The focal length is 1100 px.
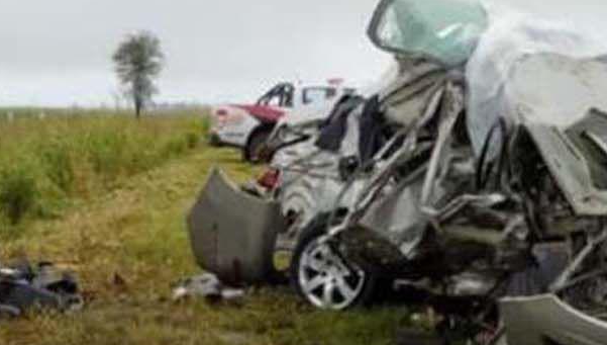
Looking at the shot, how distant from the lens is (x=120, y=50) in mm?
60264

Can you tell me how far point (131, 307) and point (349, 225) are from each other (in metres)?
2.00

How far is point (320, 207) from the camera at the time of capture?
314 inches

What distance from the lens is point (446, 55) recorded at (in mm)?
7038

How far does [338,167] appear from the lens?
8.04 m

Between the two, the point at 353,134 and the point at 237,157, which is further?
the point at 237,157

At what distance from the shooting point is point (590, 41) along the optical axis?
7.08 meters

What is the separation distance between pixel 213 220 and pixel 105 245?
111 inches

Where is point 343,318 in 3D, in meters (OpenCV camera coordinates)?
(0.26, 0.96, 7.32)

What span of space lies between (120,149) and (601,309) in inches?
568

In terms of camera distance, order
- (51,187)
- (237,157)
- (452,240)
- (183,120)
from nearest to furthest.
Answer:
(452,240)
(51,187)
(237,157)
(183,120)

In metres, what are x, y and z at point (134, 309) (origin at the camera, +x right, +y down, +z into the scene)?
(-1.22, 0.99, 7.89)

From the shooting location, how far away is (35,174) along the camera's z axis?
14.2 metres

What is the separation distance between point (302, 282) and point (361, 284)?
0.42 meters

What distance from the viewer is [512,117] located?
20.4ft

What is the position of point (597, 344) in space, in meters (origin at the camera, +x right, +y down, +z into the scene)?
(1.30, 0.77, 5.13)

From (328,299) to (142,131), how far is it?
16060mm

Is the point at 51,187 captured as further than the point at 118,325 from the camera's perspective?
Yes

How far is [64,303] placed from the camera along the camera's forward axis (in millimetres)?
7833

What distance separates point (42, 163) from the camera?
15406 mm

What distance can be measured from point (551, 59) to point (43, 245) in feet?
20.7

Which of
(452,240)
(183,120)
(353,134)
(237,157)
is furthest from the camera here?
(183,120)
